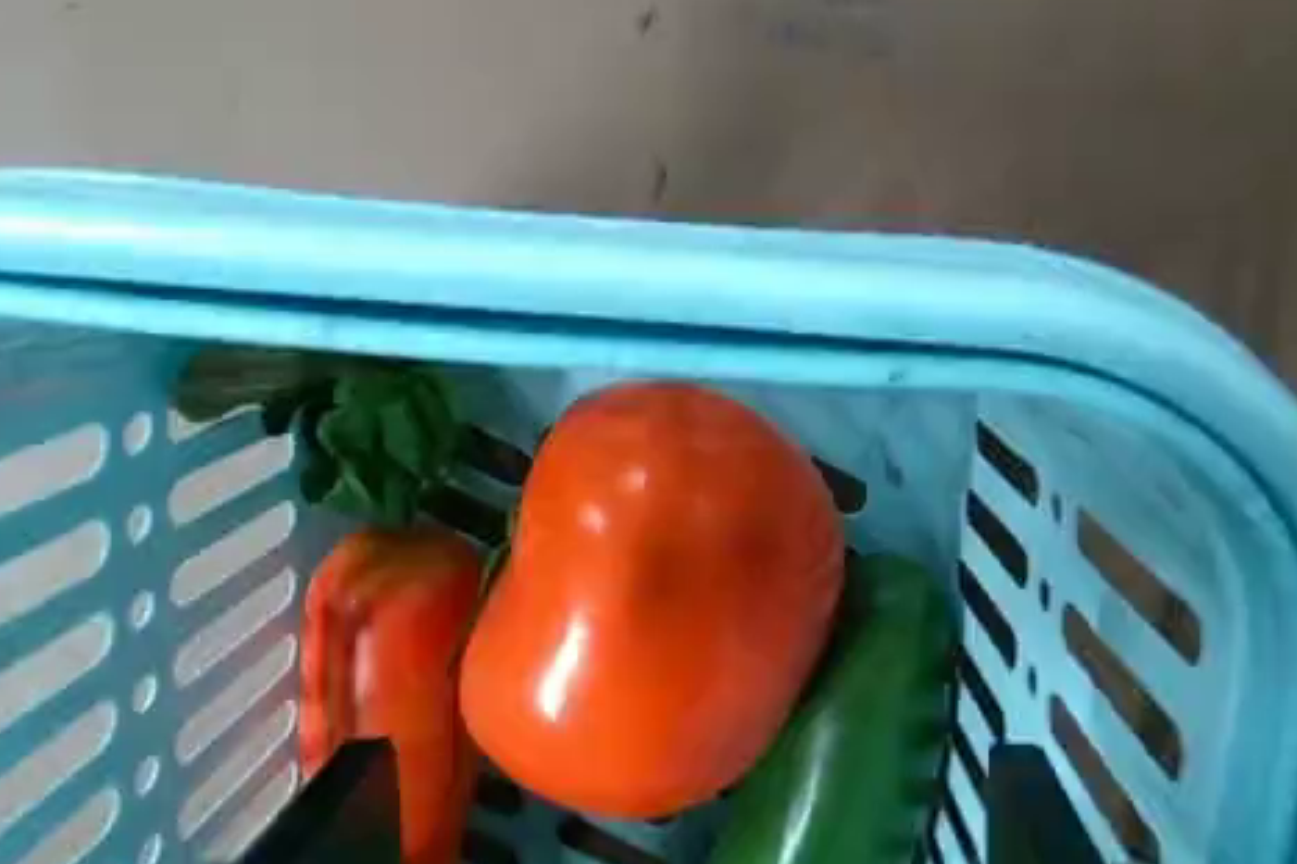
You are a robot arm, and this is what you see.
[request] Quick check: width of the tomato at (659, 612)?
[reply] Around 6.4cm, I'd say.
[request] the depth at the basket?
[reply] Roughly 14.4cm.
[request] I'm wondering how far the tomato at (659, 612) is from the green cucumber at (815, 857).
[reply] ~8.4cm
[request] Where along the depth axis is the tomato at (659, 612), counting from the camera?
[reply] Its depth is about 19.4cm.
